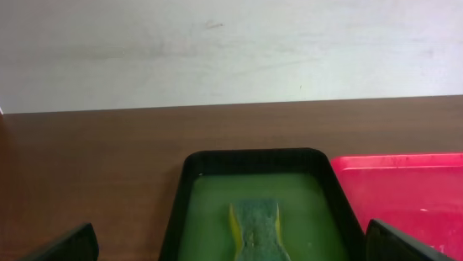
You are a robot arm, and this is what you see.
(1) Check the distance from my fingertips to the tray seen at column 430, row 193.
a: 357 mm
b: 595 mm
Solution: a
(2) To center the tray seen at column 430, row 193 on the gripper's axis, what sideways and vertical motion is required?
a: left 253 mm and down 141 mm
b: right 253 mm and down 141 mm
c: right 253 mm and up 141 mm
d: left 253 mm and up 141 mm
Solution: b
